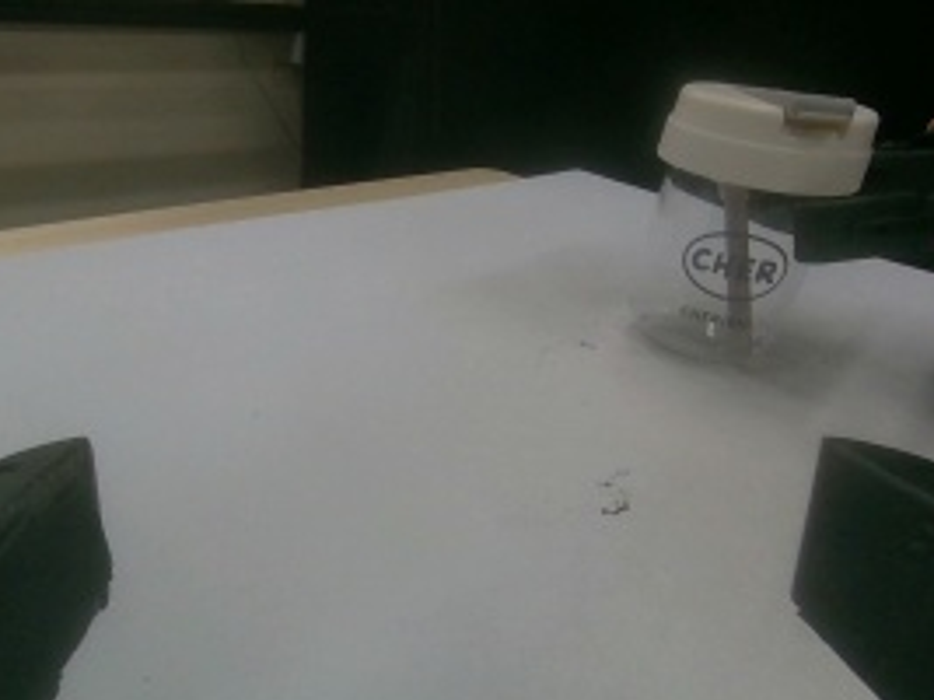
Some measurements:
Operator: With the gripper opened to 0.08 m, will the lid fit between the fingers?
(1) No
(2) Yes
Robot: (2) Yes
